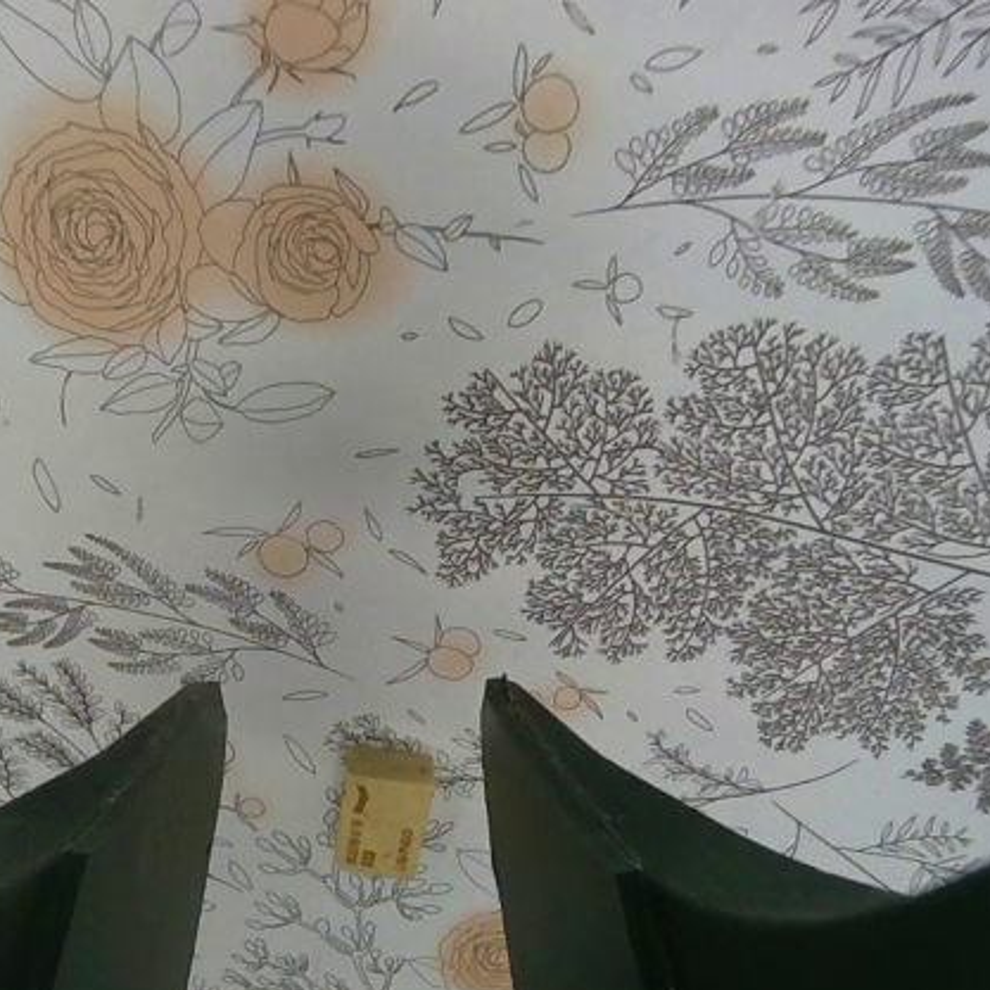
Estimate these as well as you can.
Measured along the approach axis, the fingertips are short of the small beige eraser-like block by 0.03 metres.
